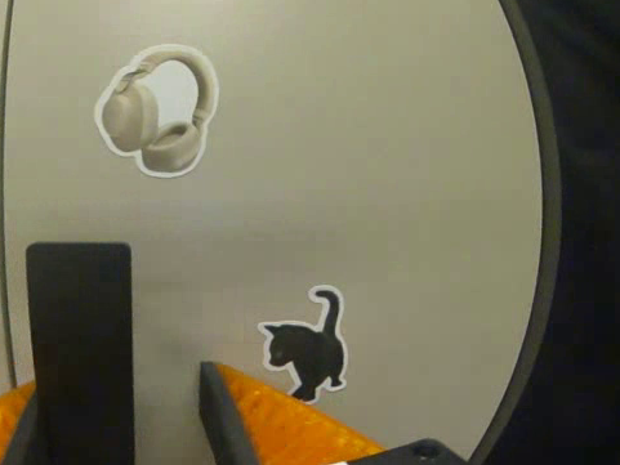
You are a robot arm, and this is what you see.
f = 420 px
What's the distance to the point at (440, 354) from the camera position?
Close to 7 inches.
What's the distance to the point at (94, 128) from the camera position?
Close to 5 inches.
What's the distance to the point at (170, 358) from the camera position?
Close to 5 inches.
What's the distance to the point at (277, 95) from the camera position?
Close to 6 inches.
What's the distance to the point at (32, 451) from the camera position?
Close to 3 inches.
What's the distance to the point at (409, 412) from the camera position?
Close to 7 inches.
